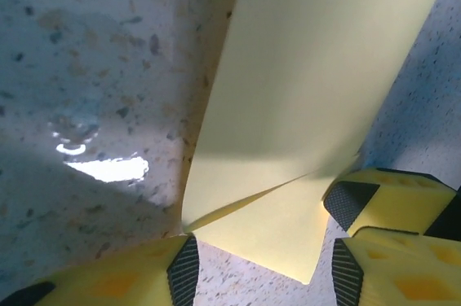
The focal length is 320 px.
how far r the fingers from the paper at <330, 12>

Approximately 7.2 cm

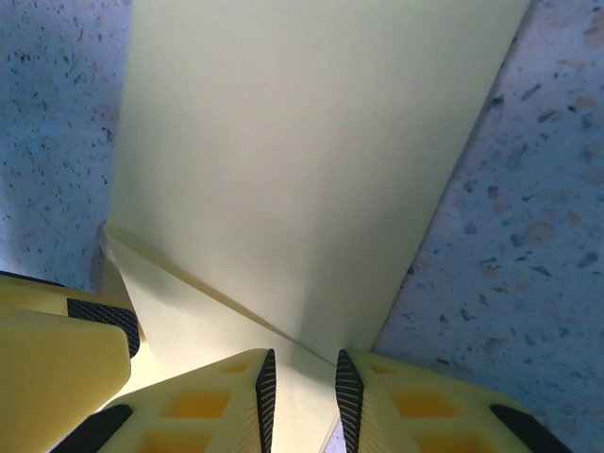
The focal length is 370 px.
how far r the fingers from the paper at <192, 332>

Approximately 4.4 cm

